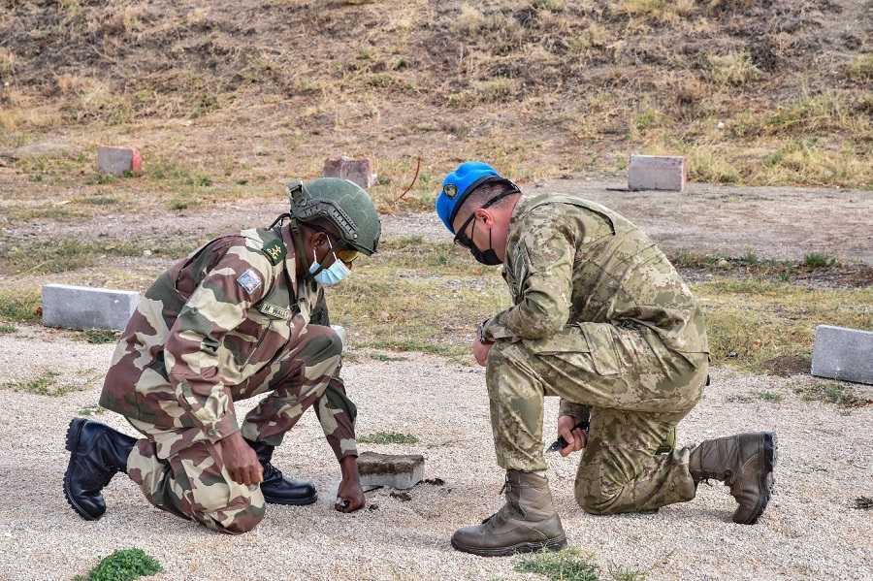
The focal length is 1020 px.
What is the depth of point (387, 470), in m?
4.432
